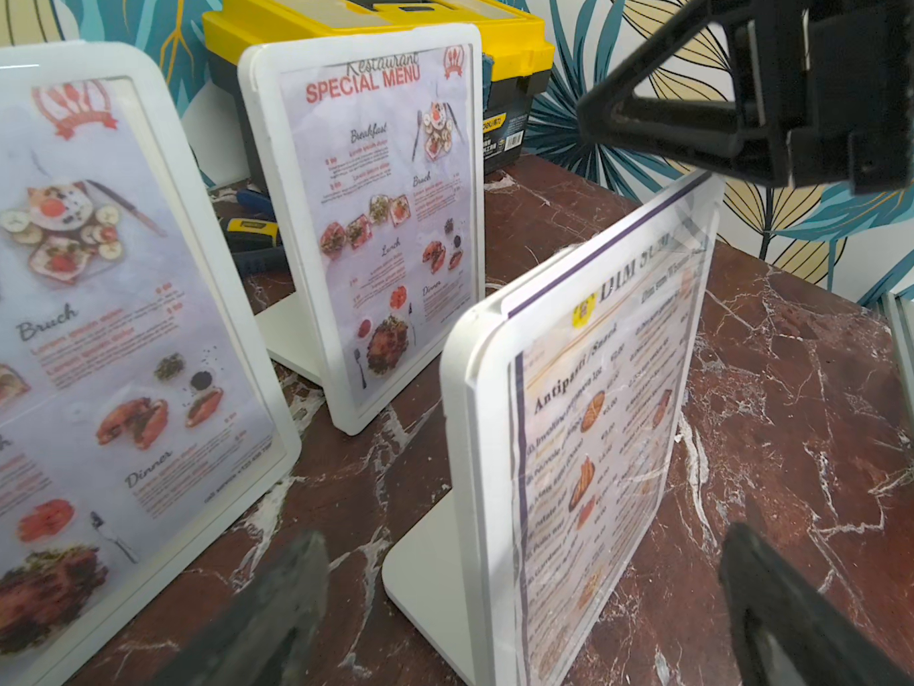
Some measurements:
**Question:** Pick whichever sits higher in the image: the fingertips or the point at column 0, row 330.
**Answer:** The point at column 0, row 330 is higher in the image.

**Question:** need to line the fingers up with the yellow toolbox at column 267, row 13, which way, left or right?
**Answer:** Hmm, left.

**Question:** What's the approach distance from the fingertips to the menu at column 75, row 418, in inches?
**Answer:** 3 inches in the pointing direction.

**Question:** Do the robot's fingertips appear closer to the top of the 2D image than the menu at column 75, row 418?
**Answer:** No.

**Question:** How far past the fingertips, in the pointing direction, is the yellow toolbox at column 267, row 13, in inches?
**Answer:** It's 14 inches.

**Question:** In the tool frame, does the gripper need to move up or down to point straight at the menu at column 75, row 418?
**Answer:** For pointing at the menu at column 75, row 418, the required vertical shift in the gripper's own frame is down.

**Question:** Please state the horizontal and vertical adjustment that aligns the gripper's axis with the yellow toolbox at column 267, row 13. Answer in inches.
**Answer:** The in-plane displacement from the gripper axis to the yellow toolbox at column 267, row 13 amounts to 8 inches to the left and 4 inches up.

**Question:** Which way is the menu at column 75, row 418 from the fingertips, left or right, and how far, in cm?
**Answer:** Roughly 18 centimeters to the left for the menu at column 75, row 418.

